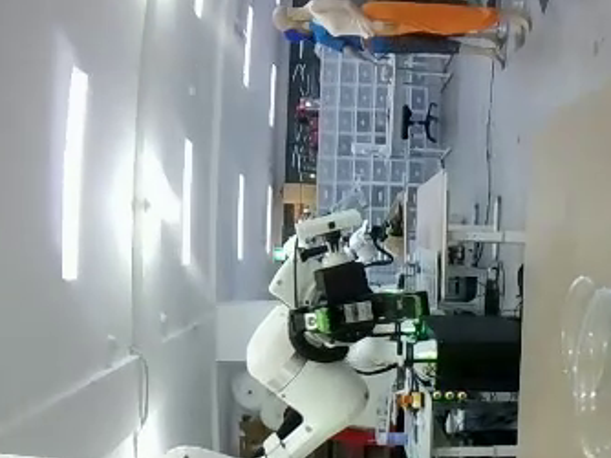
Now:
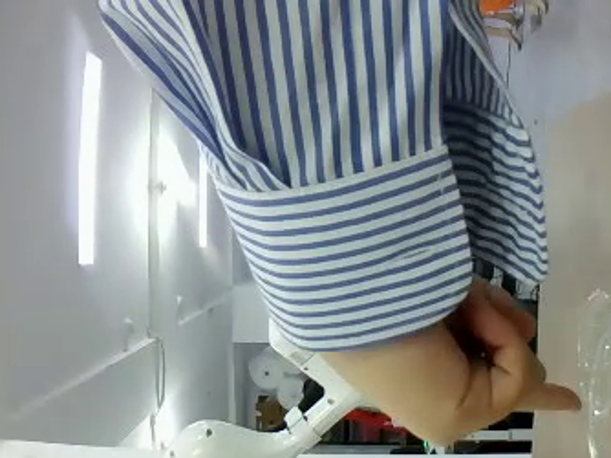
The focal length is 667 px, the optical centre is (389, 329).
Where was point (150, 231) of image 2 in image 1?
[134, 248]
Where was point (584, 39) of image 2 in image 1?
[567, 55]
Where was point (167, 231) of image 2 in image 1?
[151, 248]
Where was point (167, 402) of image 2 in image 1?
[150, 420]
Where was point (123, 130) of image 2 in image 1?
[108, 147]
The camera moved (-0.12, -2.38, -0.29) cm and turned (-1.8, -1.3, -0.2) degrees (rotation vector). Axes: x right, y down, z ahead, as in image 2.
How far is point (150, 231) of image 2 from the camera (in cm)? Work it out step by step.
Same point in image 1: (134, 248)
Lens distortion: too large to triangulate
Depth ≈ 361.5 cm
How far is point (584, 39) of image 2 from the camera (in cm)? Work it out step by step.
Same point in image 1: (567, 55)
Lens distortion: too large to triangulate
Depth ≈ 309.4 cm
